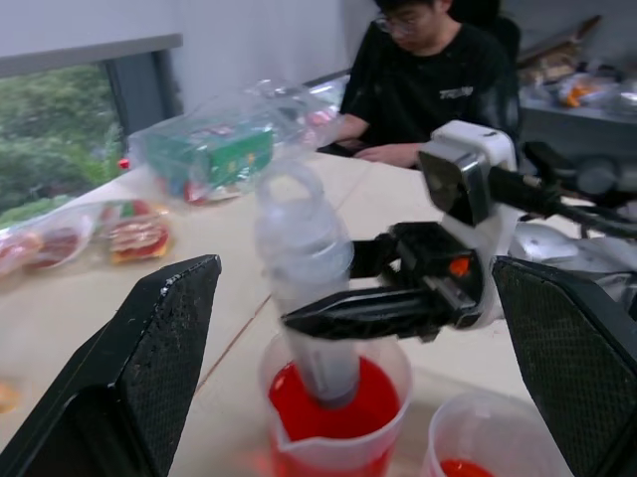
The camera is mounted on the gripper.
<question>Is the surface at (272, 87) in front of the surface at (499, 52), as seen from the camera? True or false?</question>
<answer>true</answer>
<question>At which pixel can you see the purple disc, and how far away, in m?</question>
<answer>No purple disc in view, so I can't say.</answer>
<question>Would you say the black shirt lies more than 0.6 m from where the camera is? True or false?</question>
<answer>true</answer>
<question>Which lies at the greater depth: the red liquid at (329, 415) or the surface at (580, 80)? Reply in plain English.</question>
<answer>The surface at (580, 80) is the farther one.</answer>
